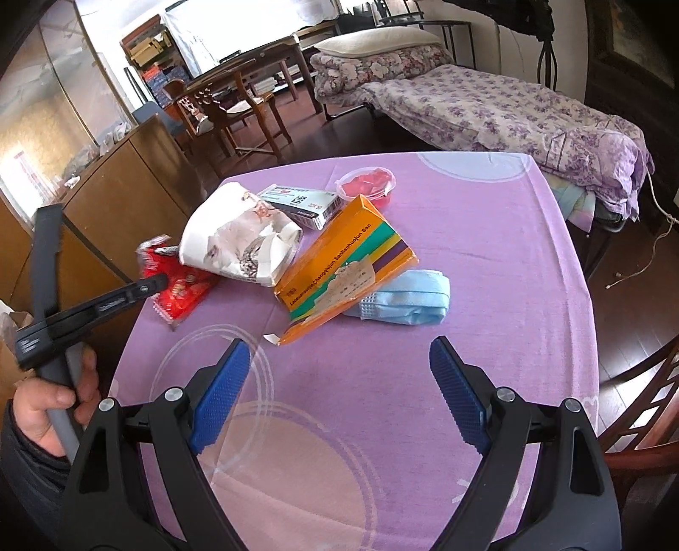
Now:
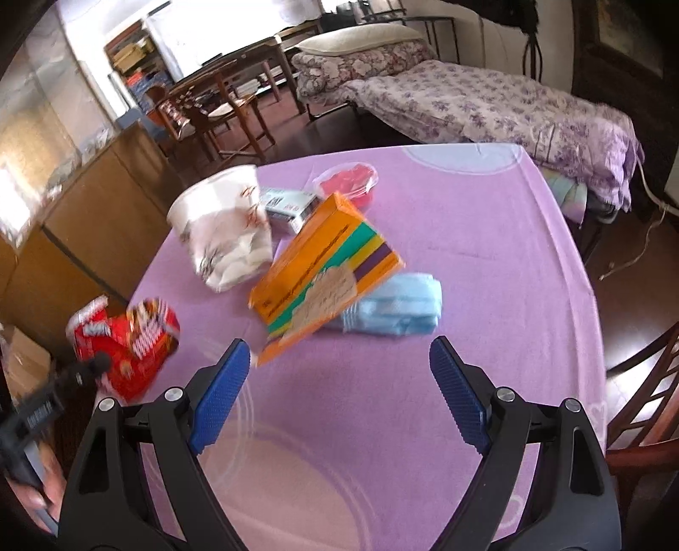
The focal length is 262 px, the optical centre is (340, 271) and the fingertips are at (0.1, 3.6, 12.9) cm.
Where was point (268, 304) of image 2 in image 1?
[293, 293]
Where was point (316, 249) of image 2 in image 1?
[340, 245]
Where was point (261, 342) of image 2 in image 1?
[283, 326]
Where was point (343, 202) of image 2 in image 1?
[367, 203]
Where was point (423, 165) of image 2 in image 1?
[437, 171]
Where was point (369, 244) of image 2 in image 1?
[388, 241]
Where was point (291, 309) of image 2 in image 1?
[314, 298]
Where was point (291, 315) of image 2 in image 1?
[314, 303]
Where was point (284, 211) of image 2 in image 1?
[307, 209]
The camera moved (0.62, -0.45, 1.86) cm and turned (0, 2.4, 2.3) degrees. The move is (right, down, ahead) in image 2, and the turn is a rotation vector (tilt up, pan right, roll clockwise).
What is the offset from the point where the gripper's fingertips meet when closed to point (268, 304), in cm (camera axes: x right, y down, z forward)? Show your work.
Same point in image 1: (293, 293)
Lens distortion: small
With the camera's turn undone = (293, 293) rotated by (0, -2.4, -2.3) degrees = (283, 295)
Shift in x = 283 − 268 = 15 px
Pixels from centre = 283 − 340 = -57 px
Depth = (focal length × move right − pixels from centre × move ahead) ÷ shift = (262 × 0.62 − (-57) × 1.86) ÷ 15 = (162.44 − (-106.02)) ÷ 15 = 268.46 ÷ 15 = 17.9 cm
Right of the camera ≈ -5.1 cm
Down from the camera ≈ 2.4 cm
Offset = (right, down, depth) − fingertips = (-5.1, 2.4, 17.9) − (0.1, 3.6, 12.9) = (-5.2, -1.2, 5.0) cm
Between the fingers? no
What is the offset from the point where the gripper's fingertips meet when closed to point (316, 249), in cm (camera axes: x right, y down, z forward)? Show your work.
Same point in image 1: (340, 245)
Lens distortion: small
With the camera's turn undone = (340, 245) rotated by (0, -2.4, -2.3) degrees = (328, 245)
Shift in x = 328 − 316 = 12 px
Pixels from centre = 328 − 340 = -12 px
Depth = (focal length × move right − pixels from centre × move ahead) ÷ shift = (262 × 0.62 − (-12) × 1.86) ÷ 12 = (162.44 − (-22.32)) ÷ 12 = 184.76 ÷ 12 = 15.4 cm
Right of the camera = (x − centre x) × depth ÷ focal length = (316 − 340) × 15.4 ÷ 262 = -1.4 cm
Down from the camera = (y − centre y) × depth ÷ focal length = (249 − 271) × 15.4 ÷ 262 = -1.3 cm
Offset = (right, down, depth) − fingertips = (-1.4, -1.3, 15.4) − (0.1, 3.6, 12.9) = (-1.5, -4.9, 2.5) cm
Between the fingers? no
